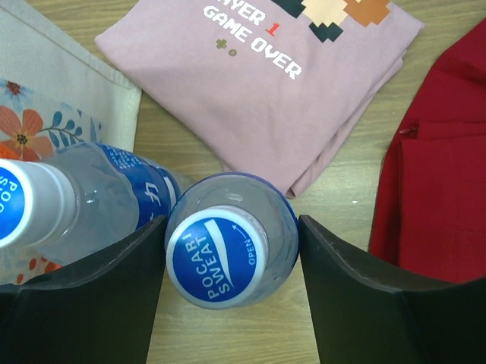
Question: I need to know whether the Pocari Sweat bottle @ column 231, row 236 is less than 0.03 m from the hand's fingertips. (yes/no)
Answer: No

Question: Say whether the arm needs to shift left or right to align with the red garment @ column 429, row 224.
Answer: Right!

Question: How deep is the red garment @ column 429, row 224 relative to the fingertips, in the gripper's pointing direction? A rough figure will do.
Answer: Roughly 5 cm.

